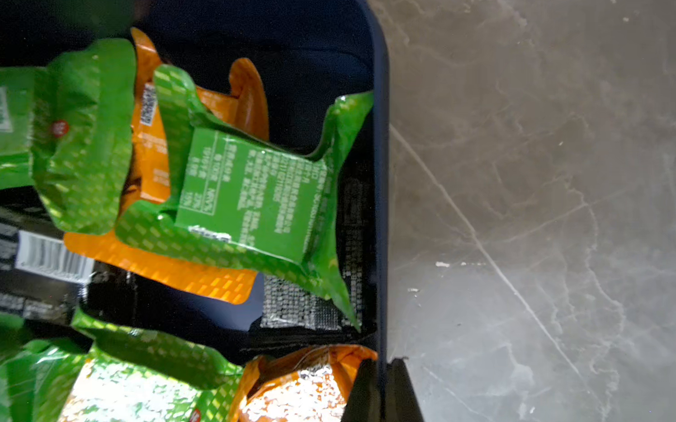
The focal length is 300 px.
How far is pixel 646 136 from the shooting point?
11.8 centimetres

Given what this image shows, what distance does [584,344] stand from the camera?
5.24 inches

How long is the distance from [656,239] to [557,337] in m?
0.060

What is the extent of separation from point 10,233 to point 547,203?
0.218 metres

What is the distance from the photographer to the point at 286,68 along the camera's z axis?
0.424ft

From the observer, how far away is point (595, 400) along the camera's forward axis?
136 millimetres

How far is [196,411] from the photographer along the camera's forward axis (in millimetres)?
125

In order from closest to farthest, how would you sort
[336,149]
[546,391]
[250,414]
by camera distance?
1. [336,149]
2. [250,414]
3. [546,391]

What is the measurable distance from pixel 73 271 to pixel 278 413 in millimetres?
92

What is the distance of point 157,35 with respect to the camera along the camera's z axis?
4.81 inches

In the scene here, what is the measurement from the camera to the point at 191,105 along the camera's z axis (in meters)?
0.101

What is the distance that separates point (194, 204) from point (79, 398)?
0.086 meters

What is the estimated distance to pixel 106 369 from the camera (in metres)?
0.123

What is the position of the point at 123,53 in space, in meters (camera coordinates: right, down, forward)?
(-0.068, -0.048, 0.105)

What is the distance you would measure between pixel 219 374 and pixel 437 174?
11.8 centimetres

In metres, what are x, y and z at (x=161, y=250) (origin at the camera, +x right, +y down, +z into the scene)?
(-0.060, 0.013, 0.114)

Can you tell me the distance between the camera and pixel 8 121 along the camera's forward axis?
0.363ft

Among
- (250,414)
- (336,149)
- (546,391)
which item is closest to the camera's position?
(336,149)

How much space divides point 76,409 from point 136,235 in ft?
0.223

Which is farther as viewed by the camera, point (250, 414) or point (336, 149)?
point (250, 414)

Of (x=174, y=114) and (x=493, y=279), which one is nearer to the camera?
(x=174, y=114)

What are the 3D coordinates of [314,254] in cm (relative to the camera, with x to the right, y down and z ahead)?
(-0.7, 1.3, 10.3)

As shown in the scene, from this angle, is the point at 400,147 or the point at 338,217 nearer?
the point at 338,217
